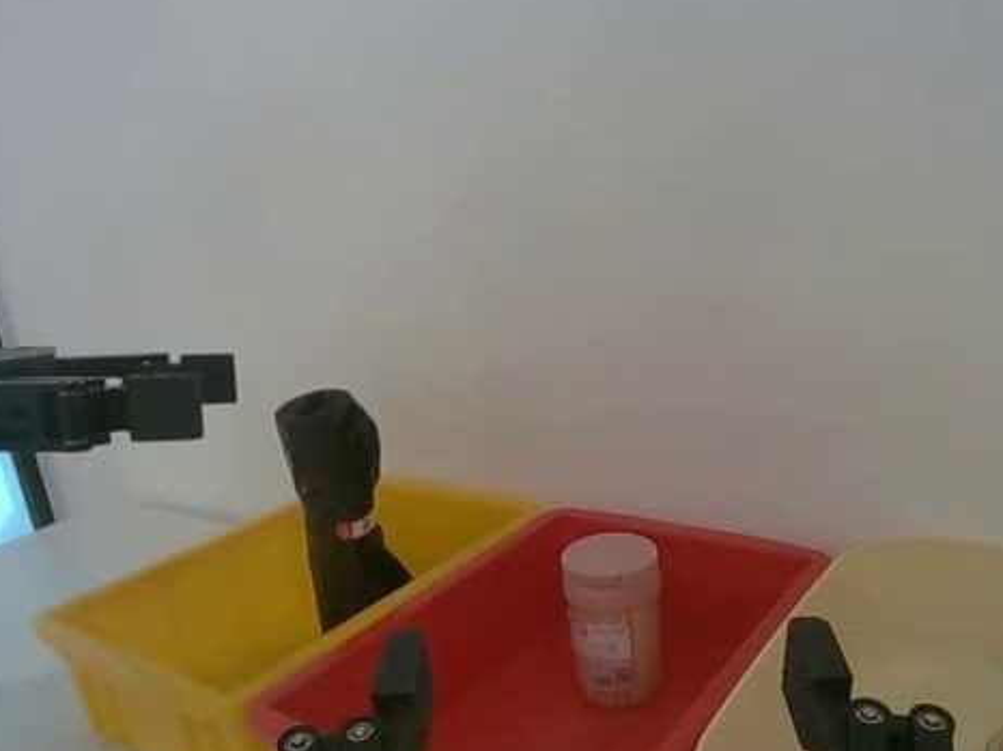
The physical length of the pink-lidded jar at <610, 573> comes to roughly 9 centimetres.
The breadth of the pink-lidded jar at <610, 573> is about 4 centimetres.
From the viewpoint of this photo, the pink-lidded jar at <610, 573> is 42 centimetres away.
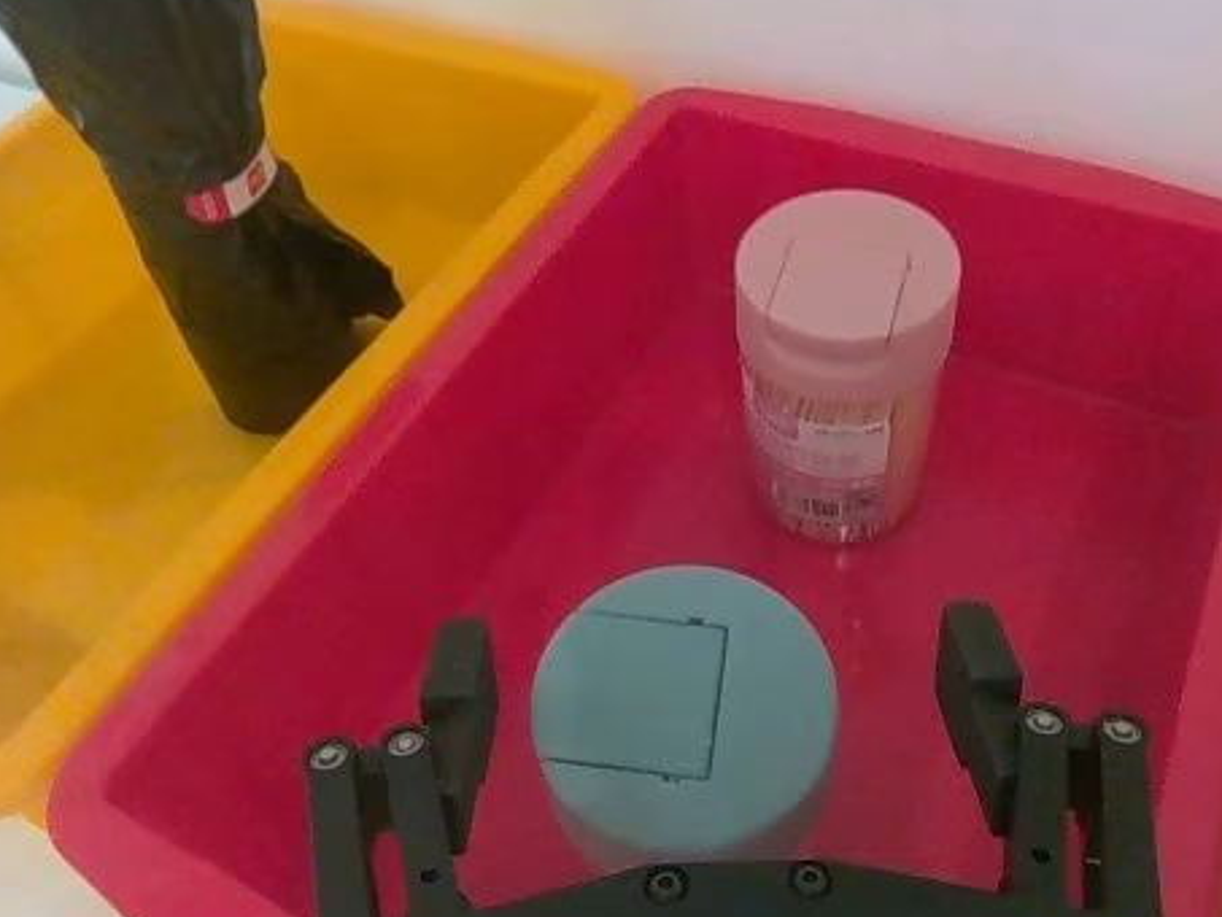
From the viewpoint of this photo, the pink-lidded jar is 23 centimetres away.
